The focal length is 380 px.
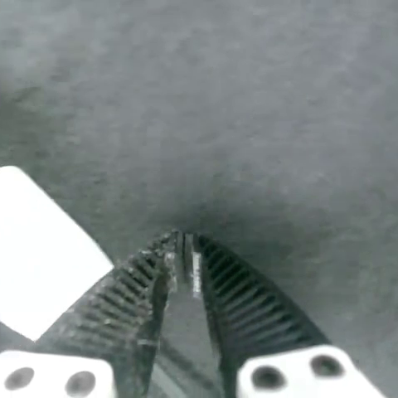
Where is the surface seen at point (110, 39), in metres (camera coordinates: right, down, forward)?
(-0.022, -0.041, 0.096)

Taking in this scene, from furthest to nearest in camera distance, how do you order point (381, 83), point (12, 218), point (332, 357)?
1. point (12, 218)
2. point (381, 83)
3. point (332, 357)

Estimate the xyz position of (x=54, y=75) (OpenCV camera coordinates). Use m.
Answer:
(-0.038, -0.033, 0.100)

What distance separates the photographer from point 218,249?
113 millimetres

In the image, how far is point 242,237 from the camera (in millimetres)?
120

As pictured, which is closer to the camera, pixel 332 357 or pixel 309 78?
pixel 332 357

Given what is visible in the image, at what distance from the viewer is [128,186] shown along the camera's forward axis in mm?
114

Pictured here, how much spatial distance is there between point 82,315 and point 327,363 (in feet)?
0.18

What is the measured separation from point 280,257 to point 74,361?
7.0 centimetres

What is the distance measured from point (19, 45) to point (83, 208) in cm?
4.8

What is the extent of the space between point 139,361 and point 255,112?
69 mm

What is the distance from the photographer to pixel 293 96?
10.1 cm

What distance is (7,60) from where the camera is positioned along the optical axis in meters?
0.10

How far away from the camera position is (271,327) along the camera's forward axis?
0.286 feet

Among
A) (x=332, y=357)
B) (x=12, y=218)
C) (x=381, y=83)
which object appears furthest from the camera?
(x=12, y=218)

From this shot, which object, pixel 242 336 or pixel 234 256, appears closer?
pixel 242 336

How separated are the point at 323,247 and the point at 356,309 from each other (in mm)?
29

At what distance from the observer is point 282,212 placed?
0.12 meters

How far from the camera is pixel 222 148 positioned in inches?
4.25

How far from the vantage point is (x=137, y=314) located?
0.300 feet

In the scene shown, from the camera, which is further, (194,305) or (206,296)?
(194,305)

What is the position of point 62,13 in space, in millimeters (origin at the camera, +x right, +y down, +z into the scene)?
(-34, -46, 94)

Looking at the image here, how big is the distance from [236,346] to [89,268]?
0.06 metres
